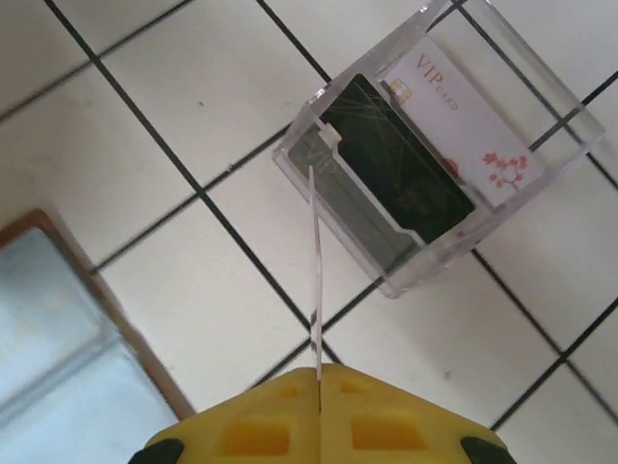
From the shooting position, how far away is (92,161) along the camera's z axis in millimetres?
242

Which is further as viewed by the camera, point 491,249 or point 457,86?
point 491,249

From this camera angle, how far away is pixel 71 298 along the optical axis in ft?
0.719

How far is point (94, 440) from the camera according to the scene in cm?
21.1

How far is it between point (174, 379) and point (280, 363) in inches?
2.13

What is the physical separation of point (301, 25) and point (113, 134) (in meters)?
0.128

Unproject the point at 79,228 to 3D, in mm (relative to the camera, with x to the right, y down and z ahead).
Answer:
(-121, -2, 235)

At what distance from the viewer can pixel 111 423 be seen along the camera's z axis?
213mm

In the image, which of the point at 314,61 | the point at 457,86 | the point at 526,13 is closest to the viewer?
the point at 457,86

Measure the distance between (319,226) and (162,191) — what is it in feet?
0.289

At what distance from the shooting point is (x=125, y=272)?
0.234 meters

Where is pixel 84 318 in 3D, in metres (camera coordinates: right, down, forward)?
(-0.110, 0.042, 0.218)

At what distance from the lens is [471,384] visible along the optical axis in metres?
0.243

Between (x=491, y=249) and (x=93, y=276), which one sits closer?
(x=93, y=276)

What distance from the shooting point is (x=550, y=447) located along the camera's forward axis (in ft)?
0.793

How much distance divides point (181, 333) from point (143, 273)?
0.038 metres

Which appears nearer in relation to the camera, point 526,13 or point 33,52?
point 33,52

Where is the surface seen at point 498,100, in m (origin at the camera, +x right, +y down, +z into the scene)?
(0.117, -0.081, 0.274)

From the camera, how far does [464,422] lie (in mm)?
66

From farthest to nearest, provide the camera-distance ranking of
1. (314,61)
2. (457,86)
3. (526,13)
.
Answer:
(526,13) → (314,61) → (457,86)

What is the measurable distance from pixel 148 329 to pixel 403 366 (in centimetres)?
13.6

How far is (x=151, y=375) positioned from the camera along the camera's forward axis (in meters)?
0.226

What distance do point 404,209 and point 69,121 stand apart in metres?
0.188
